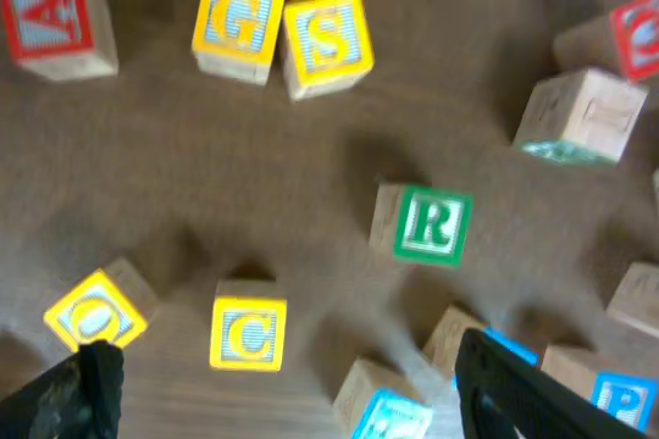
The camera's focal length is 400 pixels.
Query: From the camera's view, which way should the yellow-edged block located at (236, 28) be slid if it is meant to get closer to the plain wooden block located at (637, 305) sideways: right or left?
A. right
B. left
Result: A
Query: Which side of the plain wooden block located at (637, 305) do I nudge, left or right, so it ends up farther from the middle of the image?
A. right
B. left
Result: B
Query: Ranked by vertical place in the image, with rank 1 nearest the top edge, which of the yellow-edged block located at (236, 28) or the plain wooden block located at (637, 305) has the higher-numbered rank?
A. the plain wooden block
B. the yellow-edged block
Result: A
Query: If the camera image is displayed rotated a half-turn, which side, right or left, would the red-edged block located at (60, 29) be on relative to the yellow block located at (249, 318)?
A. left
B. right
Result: B
